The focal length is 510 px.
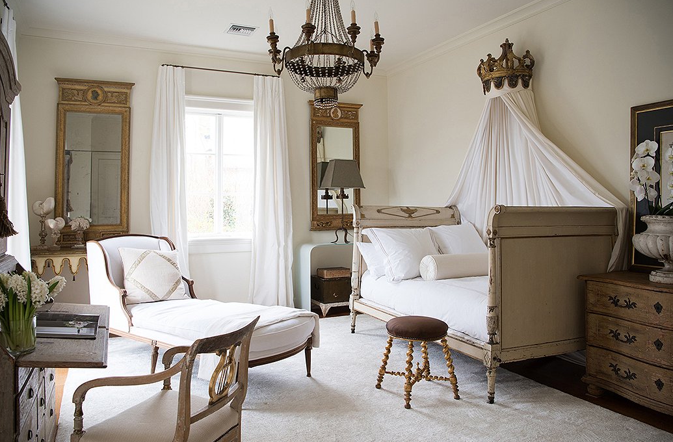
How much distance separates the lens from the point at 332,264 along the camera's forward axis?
5966 millimetres

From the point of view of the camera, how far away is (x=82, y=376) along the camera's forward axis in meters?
3.63

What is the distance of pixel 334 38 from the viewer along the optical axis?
3.66 meters

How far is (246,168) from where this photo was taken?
18.6 ft

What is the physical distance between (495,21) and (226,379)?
3910 millimetres

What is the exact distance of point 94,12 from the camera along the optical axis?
430 centimetres

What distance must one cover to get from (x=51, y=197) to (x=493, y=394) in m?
4.18

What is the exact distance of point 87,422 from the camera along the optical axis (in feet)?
9.13

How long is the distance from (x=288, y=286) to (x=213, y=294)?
0.80 meters

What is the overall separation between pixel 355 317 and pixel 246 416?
1.99 metres

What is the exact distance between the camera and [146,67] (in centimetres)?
513

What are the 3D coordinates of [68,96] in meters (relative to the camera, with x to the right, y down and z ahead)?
(-2.53, -1.17, 4.80)

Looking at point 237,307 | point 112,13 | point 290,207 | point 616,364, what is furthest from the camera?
point 290,207

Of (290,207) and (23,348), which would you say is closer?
(23,348)

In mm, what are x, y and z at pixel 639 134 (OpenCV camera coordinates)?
(2014, -577, 3381)

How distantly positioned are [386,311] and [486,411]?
141cm

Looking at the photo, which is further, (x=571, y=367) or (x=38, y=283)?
(x=571, y=367)

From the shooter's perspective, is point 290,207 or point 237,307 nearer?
point 237,307

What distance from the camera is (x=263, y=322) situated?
10.7ft

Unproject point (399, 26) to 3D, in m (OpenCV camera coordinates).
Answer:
(0.58, -1.78, 4.66)

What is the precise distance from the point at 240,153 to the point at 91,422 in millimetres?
3402

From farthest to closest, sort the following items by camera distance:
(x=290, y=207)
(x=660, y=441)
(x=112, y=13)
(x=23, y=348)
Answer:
1. (x=290, y=207)
2. (x=112, y=13)
3. (x=660, y=441)
4. (x=23, y=348)

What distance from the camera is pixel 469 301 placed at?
10.8 feet
